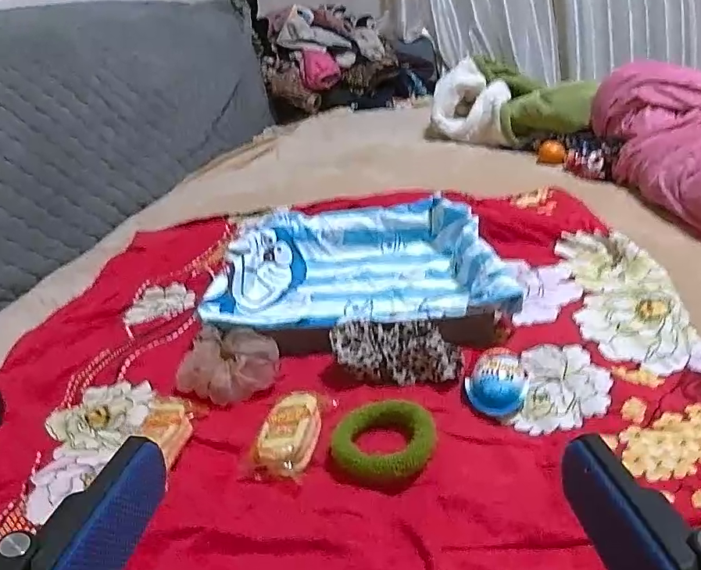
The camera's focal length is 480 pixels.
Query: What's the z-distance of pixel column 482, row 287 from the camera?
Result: around 0.478 m
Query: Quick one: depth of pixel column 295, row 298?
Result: around 0.581 m
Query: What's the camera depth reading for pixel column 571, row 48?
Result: around 2.313 m
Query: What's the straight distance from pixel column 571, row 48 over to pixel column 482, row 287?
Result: around 2.555 m
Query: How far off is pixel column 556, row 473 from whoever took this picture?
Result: around 0.302 m
